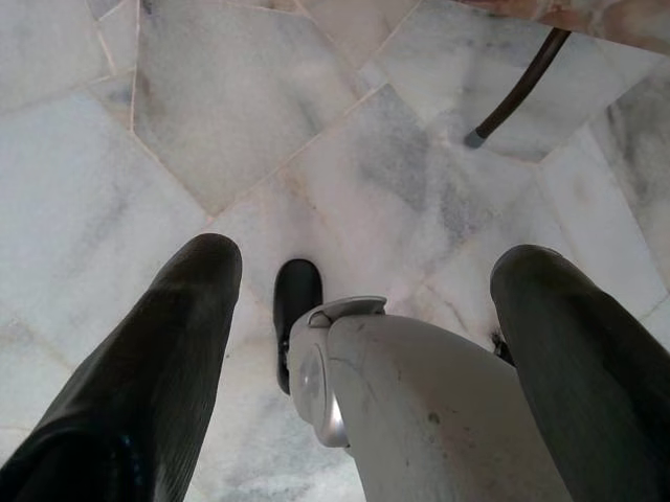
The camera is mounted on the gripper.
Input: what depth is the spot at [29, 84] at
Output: 59.0 cm
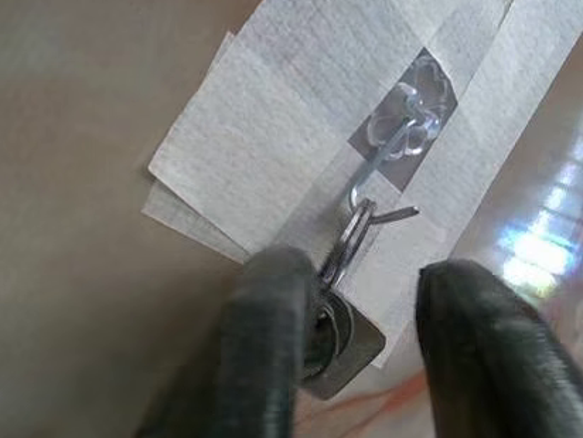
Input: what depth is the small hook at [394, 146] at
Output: 12.6 cm
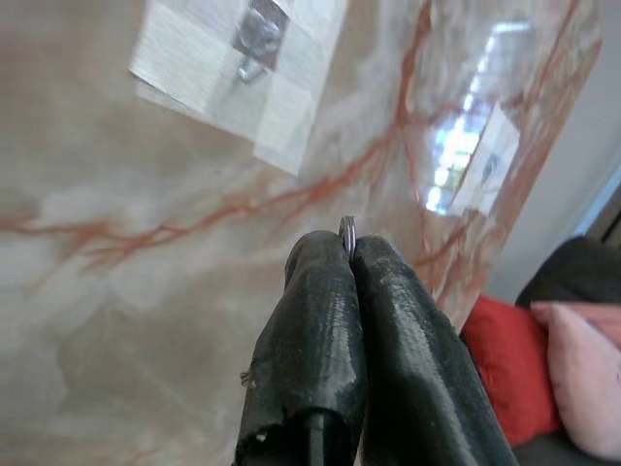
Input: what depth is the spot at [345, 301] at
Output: 6.4 cm
